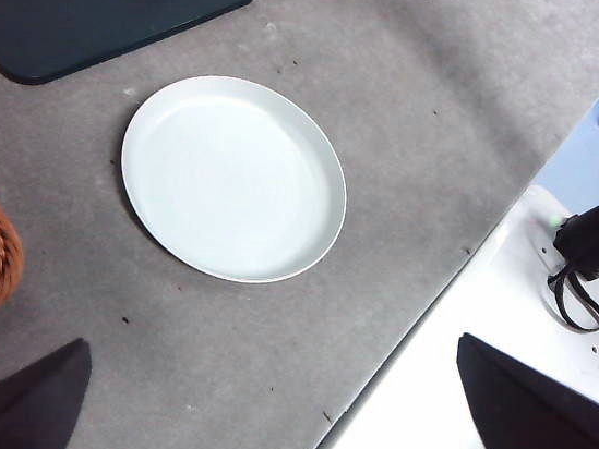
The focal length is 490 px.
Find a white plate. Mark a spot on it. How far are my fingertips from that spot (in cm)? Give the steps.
Where the fingertips would meet: pixel (279, 349), depth ≈ 12.3 cm
White plate: pixel (235, 181), depth ≈ 41.0 cm
Forward = object depth - fingertip depth = 41.0 - 12.3 = 28.7 cm
Right of the fingertips ≈ -3.5 cm
Down from the fingertips ≈ -7.1 cm
Distance = √(forward² + right² + down²) = √(28.7² + (-3.5)² + (-7.1)²) = 29.8 cm
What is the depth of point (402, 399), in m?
0.391
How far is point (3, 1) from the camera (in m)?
0.397
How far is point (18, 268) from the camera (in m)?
0.270
